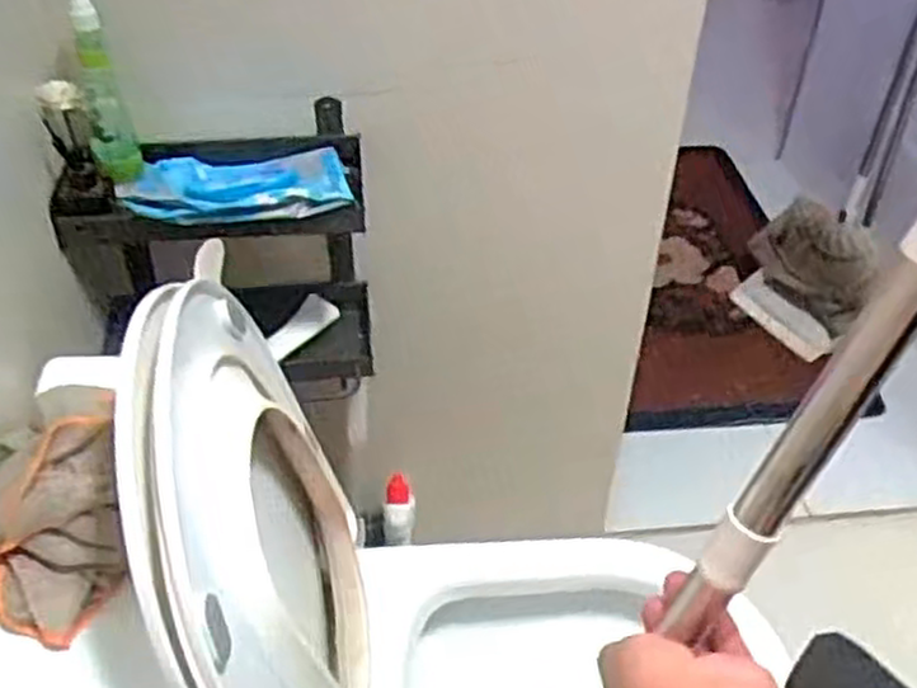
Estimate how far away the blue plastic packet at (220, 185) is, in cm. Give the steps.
Endpoints: (116, 196), (348, 180)
Physical span ≈ 23.0 cm
Apparent span = √((348 - 116)² + (196 - 180)²) = 233 px
Focal length ≈ 940 px
Distance = focal length × physical span / apparent span = 940 × 23.0 / 233 = 92.8 cm
